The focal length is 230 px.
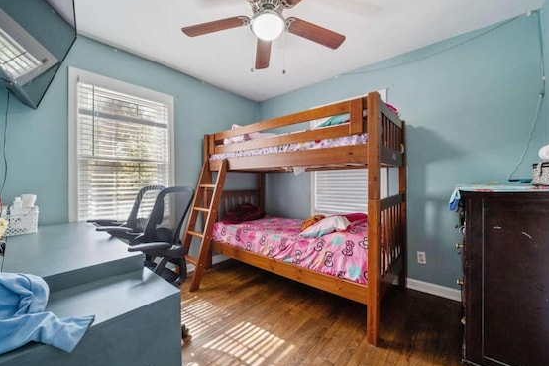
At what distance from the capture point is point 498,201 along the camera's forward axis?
1.18 m

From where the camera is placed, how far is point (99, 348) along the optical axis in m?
0.70

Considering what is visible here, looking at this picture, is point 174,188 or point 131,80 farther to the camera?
point 131,80

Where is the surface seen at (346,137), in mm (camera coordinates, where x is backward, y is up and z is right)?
(-1895, 359, 569)

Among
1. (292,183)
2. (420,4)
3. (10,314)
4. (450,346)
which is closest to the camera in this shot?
(10,314)

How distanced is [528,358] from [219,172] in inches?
104

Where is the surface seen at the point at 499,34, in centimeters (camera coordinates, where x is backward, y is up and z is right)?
(-216, 129, 197)

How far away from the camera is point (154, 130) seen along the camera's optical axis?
2.69 metres

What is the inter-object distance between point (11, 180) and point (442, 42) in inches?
160

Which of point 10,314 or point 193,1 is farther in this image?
point 193,1

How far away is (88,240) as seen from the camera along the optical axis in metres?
1.44

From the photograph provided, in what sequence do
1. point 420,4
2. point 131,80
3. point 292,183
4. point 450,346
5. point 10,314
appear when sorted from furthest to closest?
point 292,183
point 131,80
point 420,4
point 450,346
point 10,314

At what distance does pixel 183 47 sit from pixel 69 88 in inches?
44.2

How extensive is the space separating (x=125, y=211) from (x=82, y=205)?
37cm

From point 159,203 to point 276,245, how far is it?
117 centimetres

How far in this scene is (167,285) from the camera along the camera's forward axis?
38.4 inches

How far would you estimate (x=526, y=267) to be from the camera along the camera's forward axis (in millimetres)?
1115

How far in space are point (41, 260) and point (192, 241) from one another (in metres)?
1.98

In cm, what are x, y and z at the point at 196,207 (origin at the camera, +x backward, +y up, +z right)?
(-290, -32, -100)

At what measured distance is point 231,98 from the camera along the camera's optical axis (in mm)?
3561

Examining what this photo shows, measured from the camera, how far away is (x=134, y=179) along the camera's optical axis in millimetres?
2525

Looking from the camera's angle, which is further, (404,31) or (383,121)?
(404,31)

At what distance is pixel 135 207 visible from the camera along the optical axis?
1.95 metres
